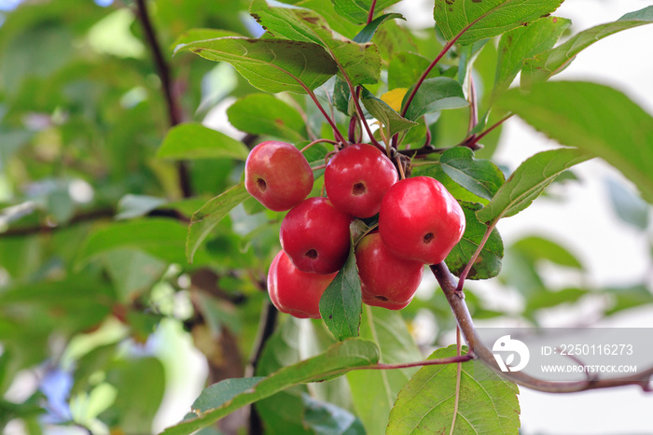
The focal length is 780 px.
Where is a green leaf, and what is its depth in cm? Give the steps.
Location: (270, 62)
Edge pixels: (179, 49), (334, 73)
Apparent span = sqrt((334 - 179)**2 + (73 - 49)**2) = 157 px
Real span ~ 5.1 cm
Depth = focal length * real span / apparent span = 780 * 5.1 / 157 = 25.3 cm
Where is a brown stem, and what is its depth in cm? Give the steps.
Location: (476, 255)
Edge pixels: (457, 288), (495, 219)
Apparent span = sqrt((495 - 457)**2 + (288 - 219)**2) = 79 px
Real span ~ 2.6 cm
Depth = focal length * real span / apparent span = 780 * 2.6 / 79 = 25.7 cm
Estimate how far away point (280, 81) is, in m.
0.260
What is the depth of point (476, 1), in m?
0.252
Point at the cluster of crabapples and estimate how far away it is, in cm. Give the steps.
Location: (332, 216)
Edge pixels: (248, 191), (455, 244)
Apparent span = sqrt((455 - 248)**2 + (244 - 191)**2) = 214 px
Real span ~ 7.0 cm
Depth = focal length * real span / apparent span = 780 * 7.0 / 214 = 25.5 cm
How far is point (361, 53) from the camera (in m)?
0.242
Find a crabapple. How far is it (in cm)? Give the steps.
Location: (421, 220)
Edge pixels: (392, 187), (448, 253)
Apparent span = sqrt((448 - 392)**2 + (253 - 187)**2) = 87 px
Real span ~ 2.7 cm
Depth = focal length * real span / apparent span = 780 * 2.7 / 87 = 24.2 cm
